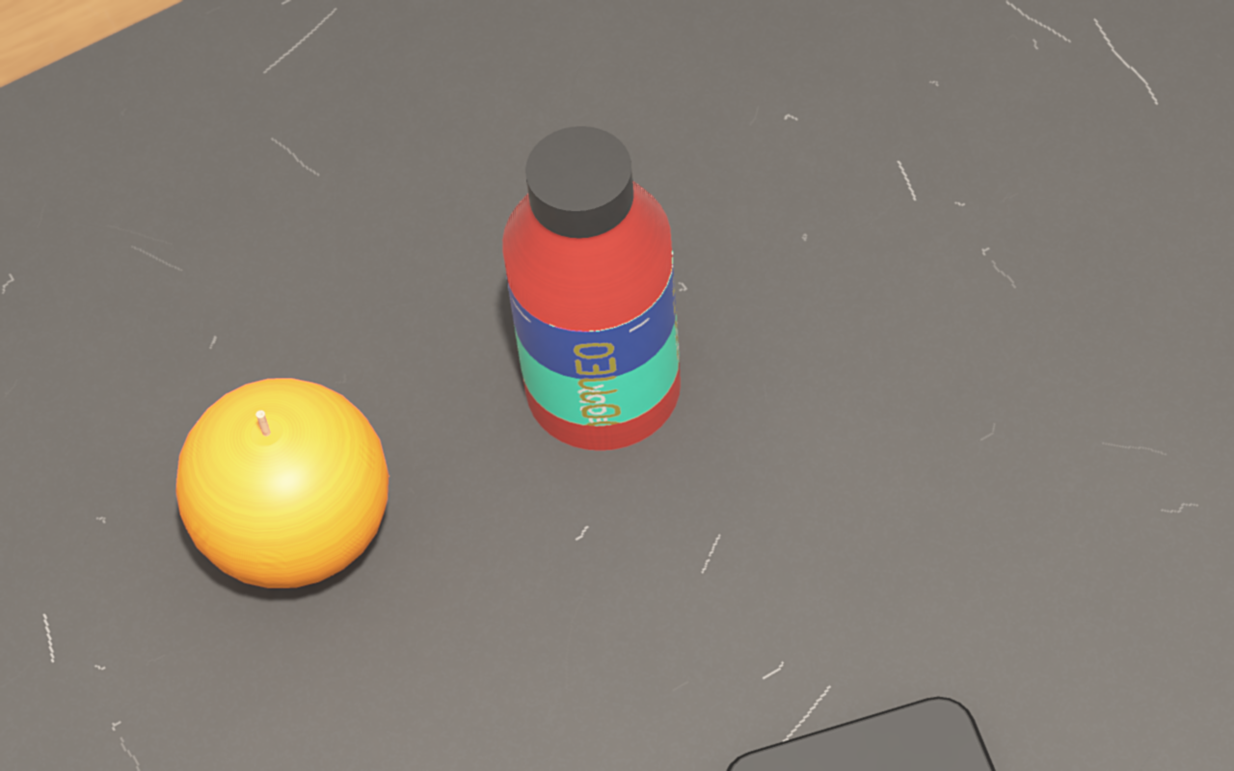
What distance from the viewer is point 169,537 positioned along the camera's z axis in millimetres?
808

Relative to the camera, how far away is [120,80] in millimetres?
908

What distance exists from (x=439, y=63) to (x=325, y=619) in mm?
217

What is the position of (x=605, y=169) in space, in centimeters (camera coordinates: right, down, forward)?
(-0.3, -6.1, 73.4)

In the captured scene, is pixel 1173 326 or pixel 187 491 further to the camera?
pixel 1173 326

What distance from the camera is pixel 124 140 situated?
0.894m

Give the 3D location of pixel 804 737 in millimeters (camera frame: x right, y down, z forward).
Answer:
(54, 101, 751)

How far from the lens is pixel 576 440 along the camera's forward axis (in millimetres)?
814

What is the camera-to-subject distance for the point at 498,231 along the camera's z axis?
864 mm

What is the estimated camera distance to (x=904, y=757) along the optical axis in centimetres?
74.5

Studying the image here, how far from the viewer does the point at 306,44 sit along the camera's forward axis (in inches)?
35.92

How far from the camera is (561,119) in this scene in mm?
888

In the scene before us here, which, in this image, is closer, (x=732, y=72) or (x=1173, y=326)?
(x=1173, y=326)

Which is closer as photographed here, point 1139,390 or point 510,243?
point 510,243

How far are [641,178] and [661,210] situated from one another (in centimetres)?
10.9

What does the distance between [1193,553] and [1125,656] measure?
4.1cm

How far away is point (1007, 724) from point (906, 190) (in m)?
0.195
